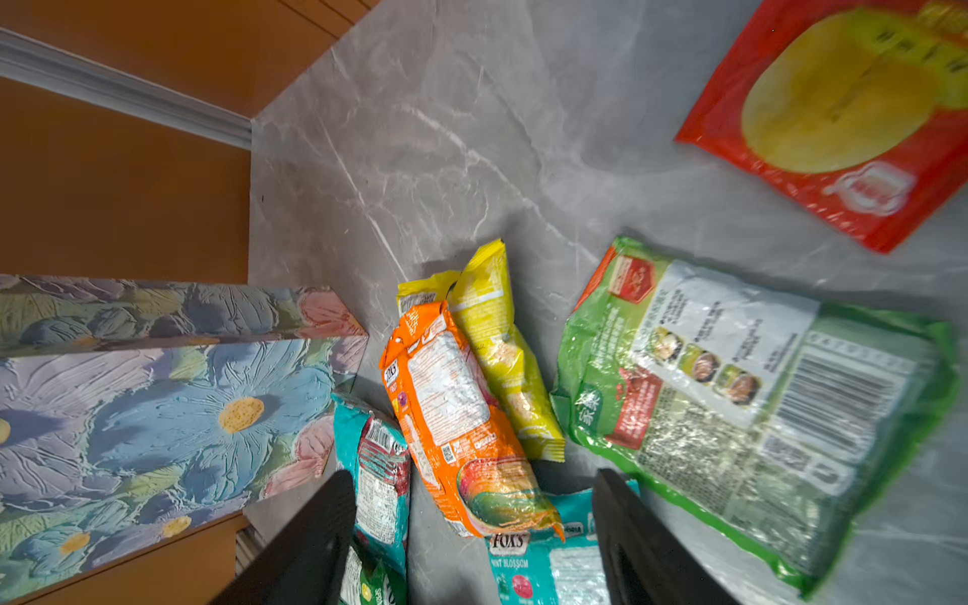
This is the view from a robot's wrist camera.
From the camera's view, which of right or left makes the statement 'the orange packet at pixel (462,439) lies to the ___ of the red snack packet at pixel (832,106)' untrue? right
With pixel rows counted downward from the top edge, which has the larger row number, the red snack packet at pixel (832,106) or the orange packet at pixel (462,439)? the orange packet
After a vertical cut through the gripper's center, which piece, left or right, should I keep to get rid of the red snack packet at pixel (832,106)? left
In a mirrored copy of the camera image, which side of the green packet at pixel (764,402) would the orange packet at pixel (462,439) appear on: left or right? right
